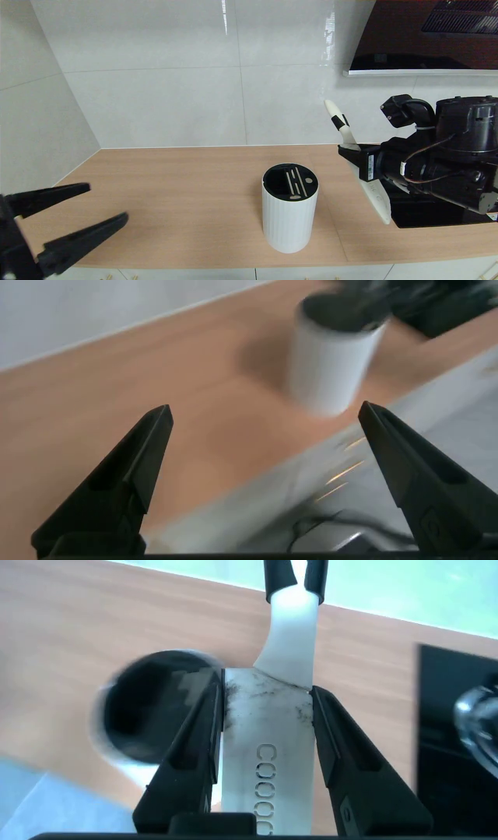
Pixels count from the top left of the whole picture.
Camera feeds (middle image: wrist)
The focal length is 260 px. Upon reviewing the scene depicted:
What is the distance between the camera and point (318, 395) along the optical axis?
46.2cm

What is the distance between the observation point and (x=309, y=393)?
47.4 cm

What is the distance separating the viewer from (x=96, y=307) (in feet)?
2.15

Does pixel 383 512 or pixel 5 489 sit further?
pixel 383 512

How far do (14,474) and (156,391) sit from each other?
0.31 metres

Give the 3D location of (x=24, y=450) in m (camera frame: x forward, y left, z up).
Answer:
(0.505, 0.457, -0.061)

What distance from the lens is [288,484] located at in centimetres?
63.2

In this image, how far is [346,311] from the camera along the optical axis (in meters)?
0.42

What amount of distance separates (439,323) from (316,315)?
519 mm

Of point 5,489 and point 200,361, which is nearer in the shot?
point 5,489

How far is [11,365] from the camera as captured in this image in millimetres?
652

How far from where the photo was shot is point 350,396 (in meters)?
0.47

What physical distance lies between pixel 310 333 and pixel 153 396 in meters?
0.38

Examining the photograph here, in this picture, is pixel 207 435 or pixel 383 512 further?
pixel 383 512

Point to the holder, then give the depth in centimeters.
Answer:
[331, 357], 38.5 centimeters

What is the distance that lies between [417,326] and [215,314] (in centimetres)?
57.7

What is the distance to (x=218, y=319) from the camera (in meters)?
0.74

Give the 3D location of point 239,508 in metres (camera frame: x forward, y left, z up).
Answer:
(0.560, 0.020, -0.196)
